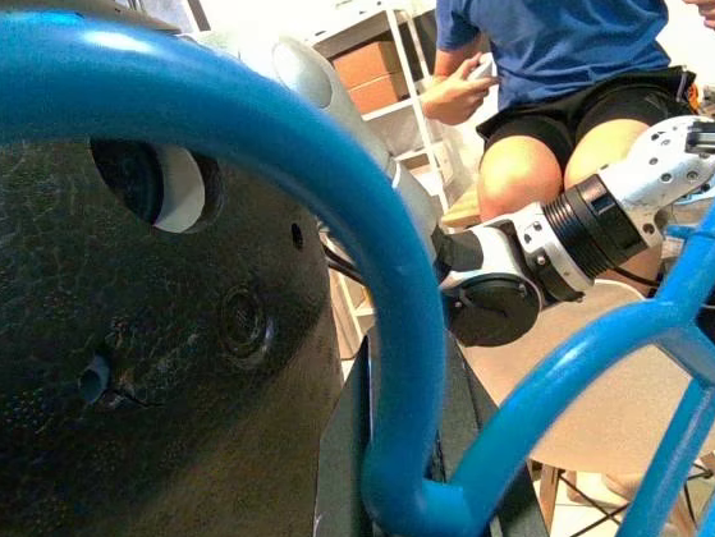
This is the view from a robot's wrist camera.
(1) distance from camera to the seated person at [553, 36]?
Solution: 93.7 cm.
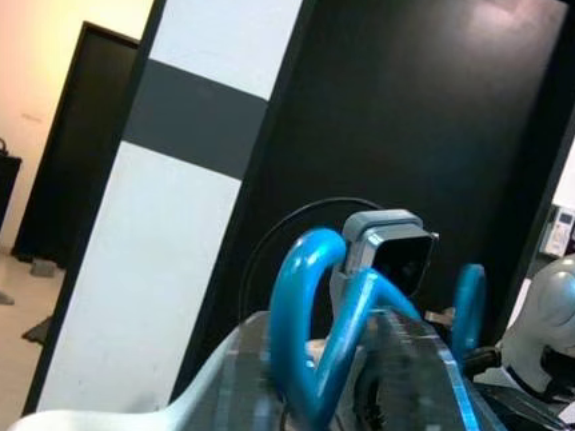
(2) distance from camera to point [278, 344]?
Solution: 8.3 cm.
